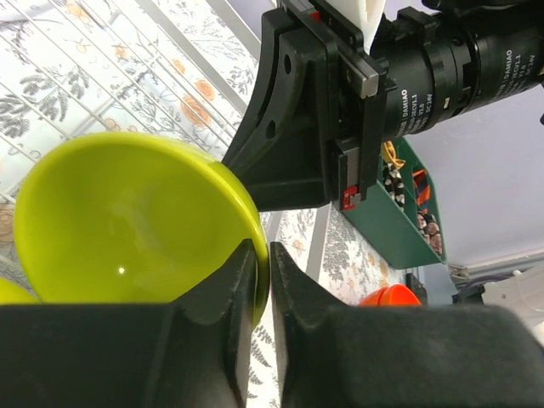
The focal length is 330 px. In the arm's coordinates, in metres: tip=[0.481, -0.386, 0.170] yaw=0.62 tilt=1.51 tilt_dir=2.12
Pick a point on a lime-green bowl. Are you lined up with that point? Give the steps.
Lime-green bowl: pixel (129, 217)
Where the gripper would land if lowered vertically: (122, 314)
Error right in the image ≈ -0.042 m, after correcting for the viewing angle (in raw pixels, the point is right of the landing spot)
Error up in the image ≈ 0.022 m
Image right, in the arm's axes = (cos(yaw), sin(yaw)) = (cos(0.62), sin(0.62)) = (0.814, 0.581)
Image up, in the arm's axes = (-sin(yaw), cos(yaw)) = (-0.581, 0.814)
Move = error right * image right + error up * image up = -0.042 * (0.814, 0.581) + 0.022 * (-0.581, 0.814) = (-0.047, -0.006) m
Target = tip + move = (0.481, -0.386) + (-0.047, -0.006) = (0.434, -0.392) m
Distance to move = sqrt((-0.047)^2 + (-0.006)^2) = 0.047 m
Lined up (within 0.02 m)? 0.047 >= 0.02, so no
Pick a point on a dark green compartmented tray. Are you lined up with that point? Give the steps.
Dark green compartmented tray: pixel (389, 227)
Where the gripper would land if lowered vertically: (122, 314)
Error right in the image ≈ 0.355 m
Error up in the image ≈ 0.198 m
Image right, in the arm's axes = (cos(yaw), sin(yaw)) = (cos(0.62), sin(0.62)) = (0.814, 0.581)
Image up, in the arm's axes = (-sin(yaw), cos(yaw)) = (-0.581, 0.814)
Move = error right * image right + error up * image up = 0.355 * (0.814, 0.581) + 0.198 * (-0.581, 0.814) = (0.174, 0.367) m
Target = tip + move = (0.481, -0.386) + (0.174, 0.367) = (0.655, -0.019) m
Distance to move = sqrt(0.174^2 + 0.367^2) = 0.406 m
Lined up (within 0.02 m)? 0.406 >= 0.02, so no
